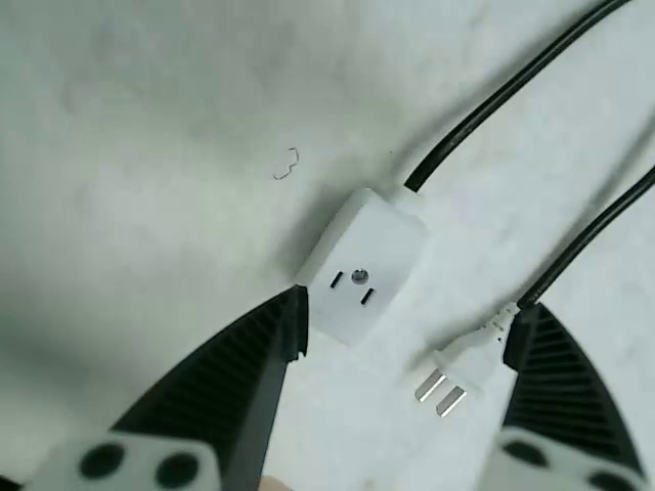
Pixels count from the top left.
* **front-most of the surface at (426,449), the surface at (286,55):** the surface at (286,55)
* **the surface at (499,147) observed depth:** 6.2 in
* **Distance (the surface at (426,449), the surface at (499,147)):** 5.2 in
